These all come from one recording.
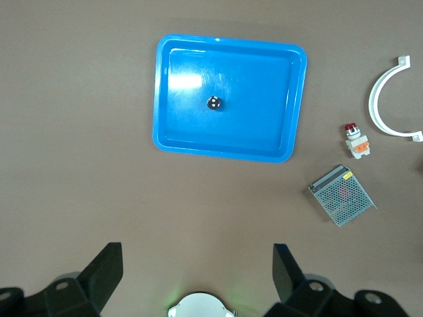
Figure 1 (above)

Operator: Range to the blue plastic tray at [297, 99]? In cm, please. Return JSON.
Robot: {"value_cm": 57.8}
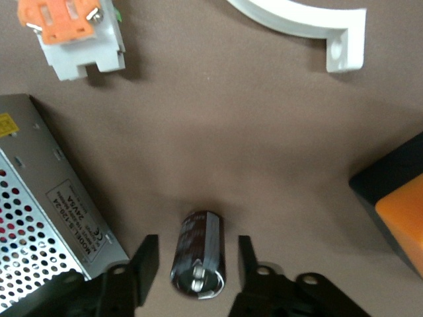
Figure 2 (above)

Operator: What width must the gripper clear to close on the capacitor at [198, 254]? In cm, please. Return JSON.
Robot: {"value_cm": 2.7}
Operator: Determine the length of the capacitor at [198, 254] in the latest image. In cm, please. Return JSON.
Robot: {"value_cm": 5.2}
